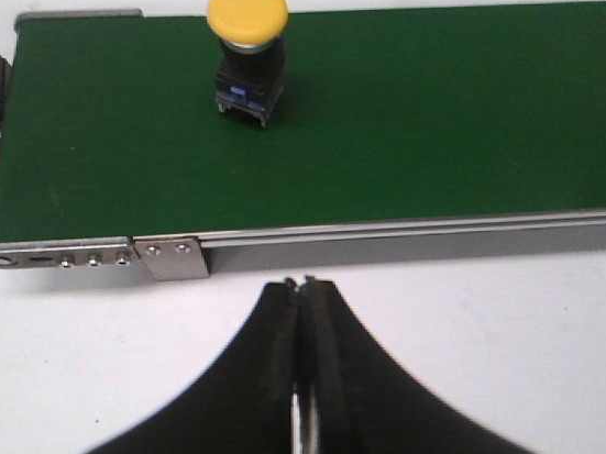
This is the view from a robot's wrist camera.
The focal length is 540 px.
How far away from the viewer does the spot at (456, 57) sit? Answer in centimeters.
33.4 centimeters
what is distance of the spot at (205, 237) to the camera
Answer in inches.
11.3 inches
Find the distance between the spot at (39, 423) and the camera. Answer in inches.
12.2 inches
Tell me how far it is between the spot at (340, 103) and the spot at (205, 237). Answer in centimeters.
11.3 centimeters
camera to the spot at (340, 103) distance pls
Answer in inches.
12.5 inches
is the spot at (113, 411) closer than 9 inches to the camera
no
